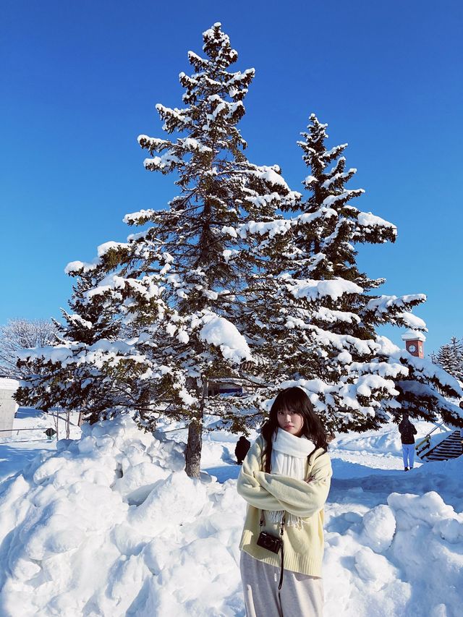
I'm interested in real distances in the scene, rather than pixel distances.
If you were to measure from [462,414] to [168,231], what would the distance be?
7.03 metres

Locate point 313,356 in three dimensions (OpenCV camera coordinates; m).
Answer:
(1.68, 0.99, 7.95)

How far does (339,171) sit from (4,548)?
12.2 meters

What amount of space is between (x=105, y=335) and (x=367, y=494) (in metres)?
13.0

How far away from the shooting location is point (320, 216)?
8.68 m

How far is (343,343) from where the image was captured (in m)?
7.50

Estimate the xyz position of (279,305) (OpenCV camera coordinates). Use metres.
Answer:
(0.97, -0.06, 7.81)

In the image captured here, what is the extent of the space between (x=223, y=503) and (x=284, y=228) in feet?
15.2

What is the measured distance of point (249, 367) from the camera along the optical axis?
6645 mm

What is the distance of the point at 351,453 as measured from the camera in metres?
20.2

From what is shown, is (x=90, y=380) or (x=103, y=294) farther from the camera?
(x=90, y=380)

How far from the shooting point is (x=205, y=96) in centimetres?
932

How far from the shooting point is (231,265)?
8430mm

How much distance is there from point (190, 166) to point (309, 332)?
4.48m

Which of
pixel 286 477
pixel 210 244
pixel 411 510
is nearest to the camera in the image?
pixel 286 477

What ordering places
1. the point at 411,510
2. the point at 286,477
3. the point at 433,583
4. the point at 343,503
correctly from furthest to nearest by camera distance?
1. the point at 343,503
2. the point at 411,510
3. the point at 433,583
4. the point at 286,477

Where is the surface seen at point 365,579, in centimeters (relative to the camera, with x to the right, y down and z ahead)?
(161, 326, 468)

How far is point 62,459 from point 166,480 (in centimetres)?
211

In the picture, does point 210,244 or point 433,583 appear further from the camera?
point 210,244

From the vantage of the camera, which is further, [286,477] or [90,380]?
[90,380]

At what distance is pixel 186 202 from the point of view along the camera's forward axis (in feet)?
29.9

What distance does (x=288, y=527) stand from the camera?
2607 millimetres

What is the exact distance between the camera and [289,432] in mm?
2742
